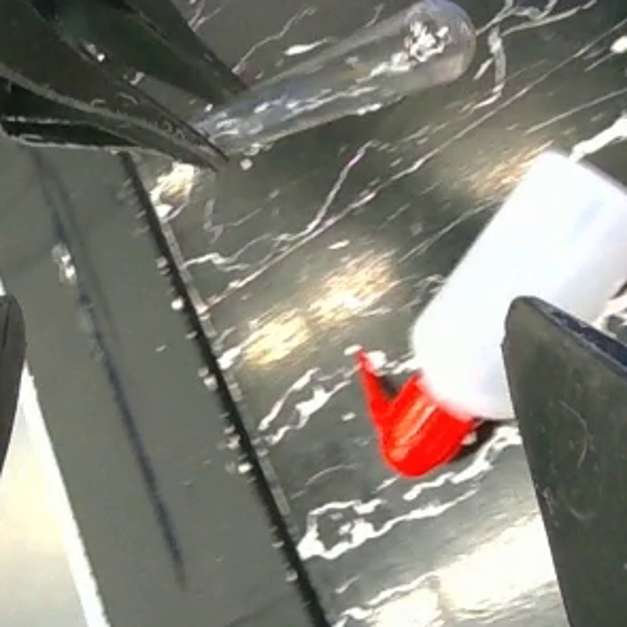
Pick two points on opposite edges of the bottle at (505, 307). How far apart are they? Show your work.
Real size ~ 14.7 cm
Opposite edges: (380, 448), (616, 183)
Apparent size = sqrt((616 - 380)**2 + (448 - 183)**2) = 355 px
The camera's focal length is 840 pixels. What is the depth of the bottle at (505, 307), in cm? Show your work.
Distance from the camera = focal length * real size / apparent size = 840 * 14.7 / 355 = 34.8 cm
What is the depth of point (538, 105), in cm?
39.6
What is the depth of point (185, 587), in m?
0.433
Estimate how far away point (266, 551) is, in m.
0.415
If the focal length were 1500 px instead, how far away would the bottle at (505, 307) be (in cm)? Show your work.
Distance from the camera = focal length * real size / apparent size = 1500 * 14.7 / 355 = 62.1 cm
